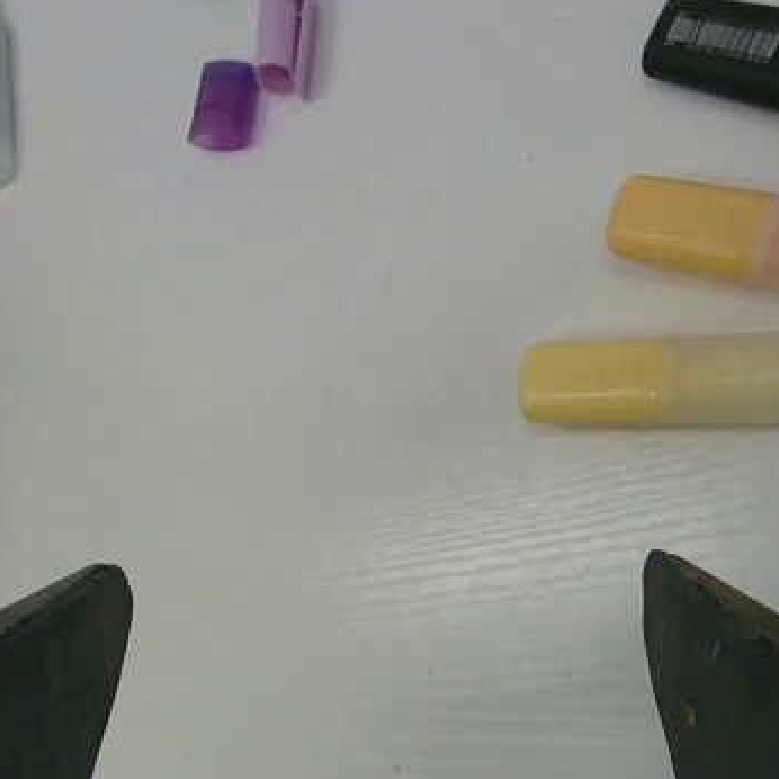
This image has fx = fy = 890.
What is the true length of the purple cap located at <221, 127>, not its size in pixels?
Around 0.033 meters.
Can I get the width of the purple cap located at <221, 127>?
Around 0.024 meters.
What is the maximum extent of the yellow cap located at <667, 221>?
Around 0.039 meters.
Estimate the yellow cap located at <667, 221>'s real width, not how big it looks in the image.
Around 0.023 meters.
